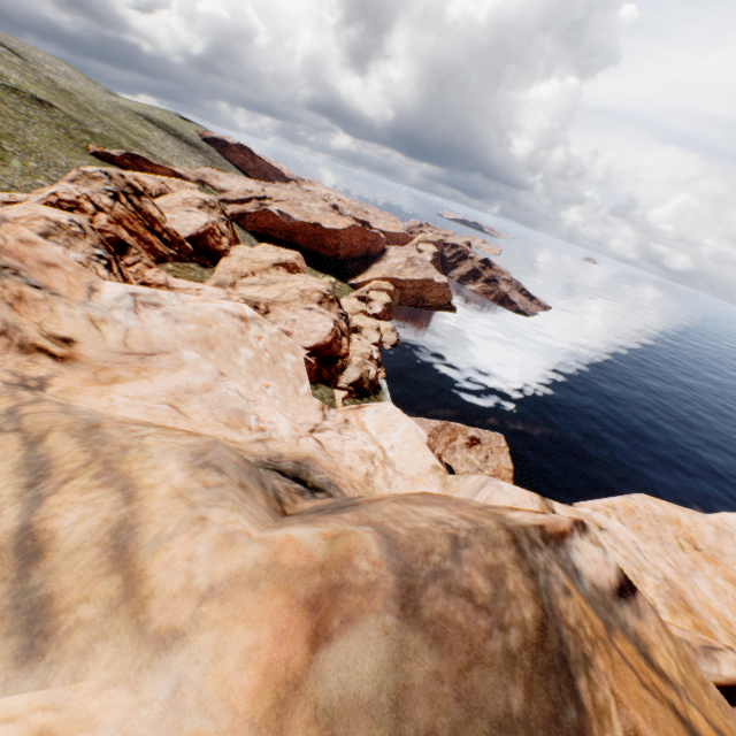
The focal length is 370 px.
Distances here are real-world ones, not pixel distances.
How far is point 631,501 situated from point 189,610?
16.4 metres

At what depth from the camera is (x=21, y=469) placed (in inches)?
177

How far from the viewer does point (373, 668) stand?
3049 millimetres

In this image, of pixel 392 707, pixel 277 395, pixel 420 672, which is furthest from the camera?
pixel 277 395

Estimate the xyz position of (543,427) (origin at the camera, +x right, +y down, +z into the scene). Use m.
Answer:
(26.48, 8.94, 55.56)

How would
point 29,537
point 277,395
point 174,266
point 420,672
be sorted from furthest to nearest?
1. point 174,266
2. point 277,395
3. point 29,537
4. point 420,672

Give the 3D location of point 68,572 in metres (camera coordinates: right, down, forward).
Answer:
(-2.74, 1.87, 3.37)

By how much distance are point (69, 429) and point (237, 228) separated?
73.3m

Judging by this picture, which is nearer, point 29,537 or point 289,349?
point 29,537

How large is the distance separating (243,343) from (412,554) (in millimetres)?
12062

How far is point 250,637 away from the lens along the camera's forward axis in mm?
3102

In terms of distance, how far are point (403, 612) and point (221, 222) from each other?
205 feet

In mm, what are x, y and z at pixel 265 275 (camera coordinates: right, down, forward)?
(-15802, -14213, 56500)

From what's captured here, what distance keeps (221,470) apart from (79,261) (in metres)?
32.0

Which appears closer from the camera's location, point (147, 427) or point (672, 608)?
point (147, 427)

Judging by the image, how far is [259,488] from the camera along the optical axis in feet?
18.9

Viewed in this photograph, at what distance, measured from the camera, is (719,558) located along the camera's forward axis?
39.9ft

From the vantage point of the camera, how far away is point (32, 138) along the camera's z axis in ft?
167

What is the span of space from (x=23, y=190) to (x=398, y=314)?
191 feet

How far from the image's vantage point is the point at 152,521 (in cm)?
397

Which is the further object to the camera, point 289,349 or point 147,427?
point 289,349

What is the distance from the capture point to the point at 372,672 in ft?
9.93

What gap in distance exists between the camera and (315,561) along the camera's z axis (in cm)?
379
